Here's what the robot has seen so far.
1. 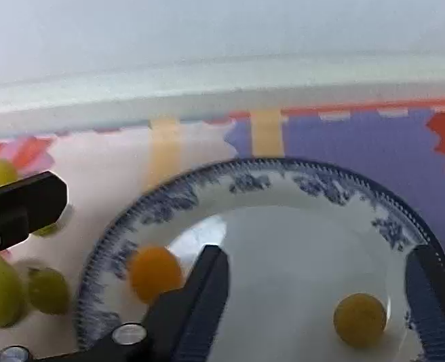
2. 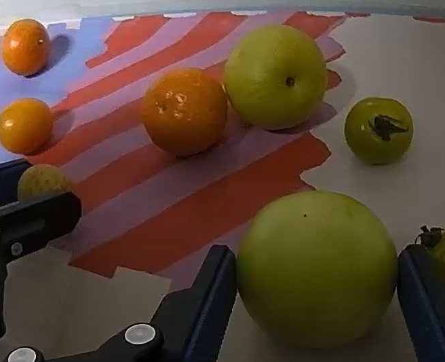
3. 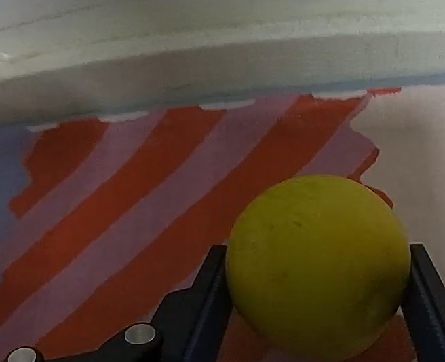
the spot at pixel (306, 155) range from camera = 176mm
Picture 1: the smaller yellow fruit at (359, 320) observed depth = 192mm
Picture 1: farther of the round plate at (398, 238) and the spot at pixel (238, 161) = the spot at pixel (238, 161)
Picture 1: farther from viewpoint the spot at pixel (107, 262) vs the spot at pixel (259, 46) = the spot at pixel (259, 46)
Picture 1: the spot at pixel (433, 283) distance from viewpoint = 90mm
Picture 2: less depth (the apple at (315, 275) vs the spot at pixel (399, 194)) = the apple at (315, 275)
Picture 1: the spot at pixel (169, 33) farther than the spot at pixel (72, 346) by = 102mm
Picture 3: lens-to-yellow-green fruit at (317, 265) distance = 88mm
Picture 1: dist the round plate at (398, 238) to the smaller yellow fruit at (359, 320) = 73mm
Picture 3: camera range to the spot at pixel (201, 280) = 102mm
